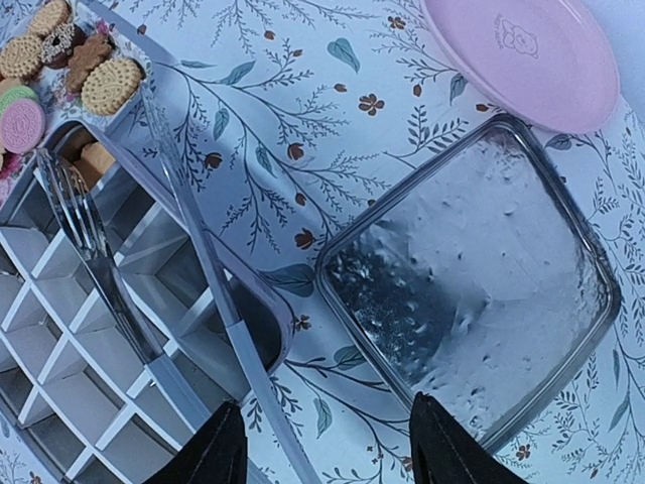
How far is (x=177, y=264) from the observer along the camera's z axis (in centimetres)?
19.7

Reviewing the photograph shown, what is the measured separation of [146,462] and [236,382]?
89 millimetres

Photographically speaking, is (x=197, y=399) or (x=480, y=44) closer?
(x=197, y=399)

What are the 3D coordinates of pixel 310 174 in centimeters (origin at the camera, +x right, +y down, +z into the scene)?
(-0.8, -4.0, 20.9)

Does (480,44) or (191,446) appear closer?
(191,446)

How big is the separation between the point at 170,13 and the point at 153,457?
32.1 centimetres

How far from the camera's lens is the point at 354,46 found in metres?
0.22

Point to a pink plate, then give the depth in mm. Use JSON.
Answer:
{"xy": [524, 55], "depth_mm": 222}

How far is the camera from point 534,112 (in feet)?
0.69

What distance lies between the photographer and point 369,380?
197mm

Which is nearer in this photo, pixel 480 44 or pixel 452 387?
pixel 452 387

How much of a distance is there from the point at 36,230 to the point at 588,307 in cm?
40.8

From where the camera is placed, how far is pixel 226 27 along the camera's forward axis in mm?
219

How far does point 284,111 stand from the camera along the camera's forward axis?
21.3 centimetres

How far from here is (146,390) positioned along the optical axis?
0.486ft

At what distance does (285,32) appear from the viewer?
0.721 ft

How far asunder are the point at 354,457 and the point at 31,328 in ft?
0.75

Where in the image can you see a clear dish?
(469,287)

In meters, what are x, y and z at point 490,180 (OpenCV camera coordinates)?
(0.113, -0.040, 0.212)
